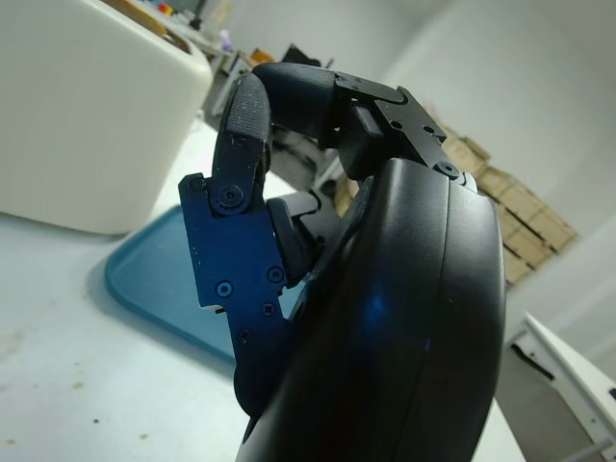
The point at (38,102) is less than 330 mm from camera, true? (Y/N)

Y

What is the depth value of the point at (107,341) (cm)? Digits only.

18.1

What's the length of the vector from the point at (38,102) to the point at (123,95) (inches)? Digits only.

1.8

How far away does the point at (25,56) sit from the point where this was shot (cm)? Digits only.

15.4

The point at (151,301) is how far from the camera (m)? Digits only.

0.215

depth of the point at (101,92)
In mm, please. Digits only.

182

